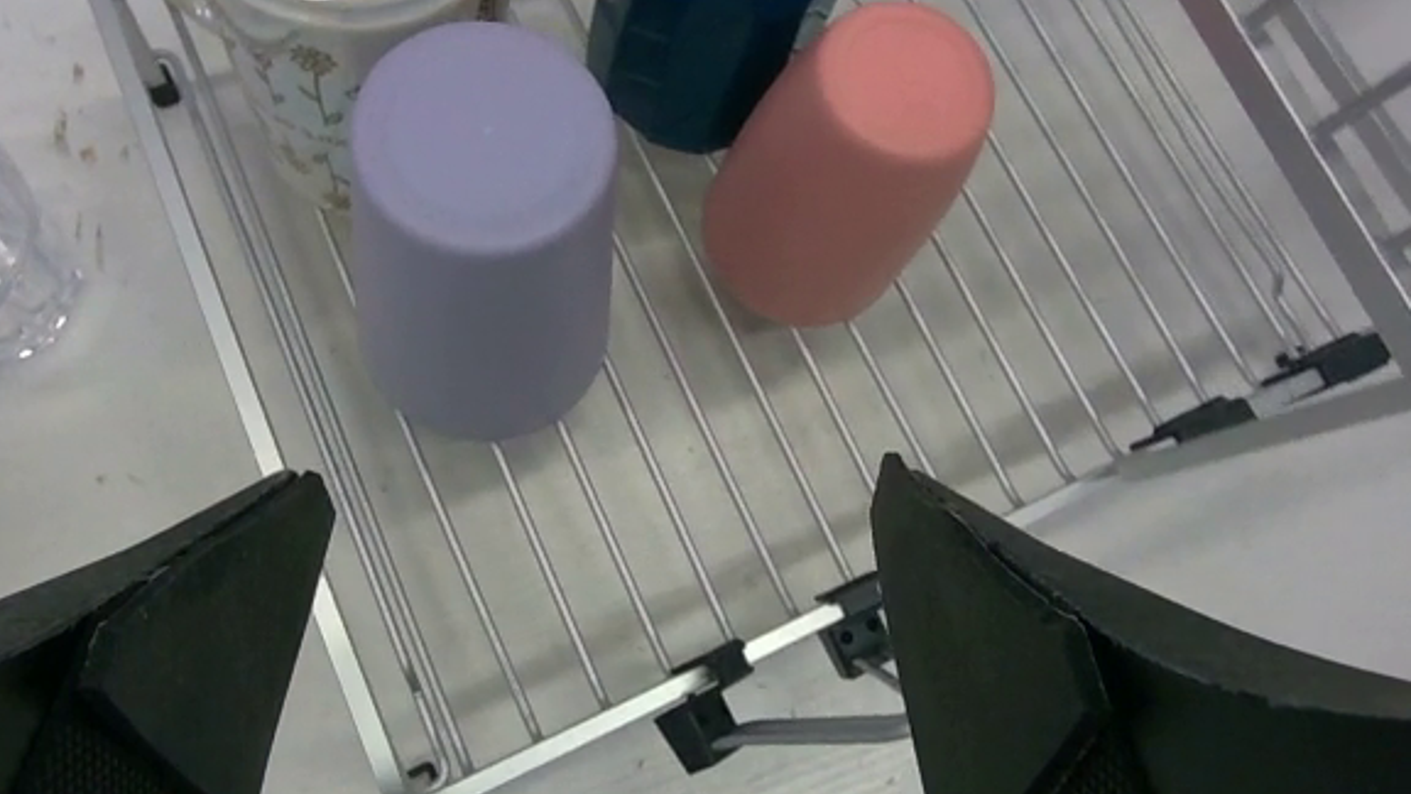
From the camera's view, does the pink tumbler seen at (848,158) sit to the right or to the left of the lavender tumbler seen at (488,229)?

right

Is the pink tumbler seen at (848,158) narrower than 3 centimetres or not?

no

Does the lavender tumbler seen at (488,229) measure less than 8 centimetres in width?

yes

